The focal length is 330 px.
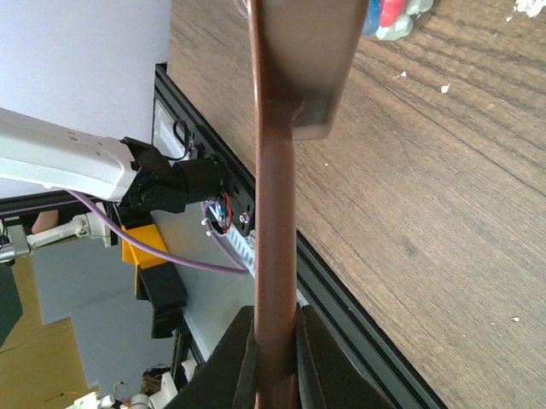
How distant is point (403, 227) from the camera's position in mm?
267

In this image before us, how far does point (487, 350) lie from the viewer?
0.23 metres

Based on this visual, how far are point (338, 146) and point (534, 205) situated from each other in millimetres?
157

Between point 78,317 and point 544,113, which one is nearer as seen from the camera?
point 544,113

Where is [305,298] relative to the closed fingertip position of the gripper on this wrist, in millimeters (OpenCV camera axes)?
(39, 77, 297)

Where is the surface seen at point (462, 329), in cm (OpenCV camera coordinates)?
(14.1, 9.2, 24.3)

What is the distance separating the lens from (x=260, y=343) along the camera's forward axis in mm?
75

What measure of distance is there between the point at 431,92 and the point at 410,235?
0.11 metres

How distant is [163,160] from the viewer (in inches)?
16.97

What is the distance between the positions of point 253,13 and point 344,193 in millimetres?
253

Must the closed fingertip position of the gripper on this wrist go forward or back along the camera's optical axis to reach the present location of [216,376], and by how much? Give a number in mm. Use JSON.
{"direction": "back", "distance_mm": 37}

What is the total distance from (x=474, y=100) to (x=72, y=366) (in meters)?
3.60

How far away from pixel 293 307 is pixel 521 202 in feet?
0.62

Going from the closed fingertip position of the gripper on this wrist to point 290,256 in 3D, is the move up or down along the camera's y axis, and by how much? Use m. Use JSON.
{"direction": "up", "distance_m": 0.022}

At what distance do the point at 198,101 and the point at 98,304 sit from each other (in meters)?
3.16

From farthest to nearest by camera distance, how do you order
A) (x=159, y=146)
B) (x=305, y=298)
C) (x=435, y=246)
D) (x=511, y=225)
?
1. (x=159, y=146)
2. (x=305, y=298)
3. (x=435, y=246)
4. (x=511, y=225)

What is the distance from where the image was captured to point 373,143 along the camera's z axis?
275mm

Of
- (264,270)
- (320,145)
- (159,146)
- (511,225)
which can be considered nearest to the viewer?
(264,270)

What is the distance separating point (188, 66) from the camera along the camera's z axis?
20.85 inches

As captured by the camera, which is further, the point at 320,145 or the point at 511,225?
the point at 320,145

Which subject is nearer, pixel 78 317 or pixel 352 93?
pixel 352 93

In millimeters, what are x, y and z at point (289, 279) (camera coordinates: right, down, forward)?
(4, 18, 79)

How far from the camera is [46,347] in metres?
2.91

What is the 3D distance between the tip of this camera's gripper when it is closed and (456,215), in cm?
18.8

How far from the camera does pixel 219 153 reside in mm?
487

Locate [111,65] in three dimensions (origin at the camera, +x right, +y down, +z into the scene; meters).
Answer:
(-0.295, -0.257, 0.608)

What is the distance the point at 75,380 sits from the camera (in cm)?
286.4
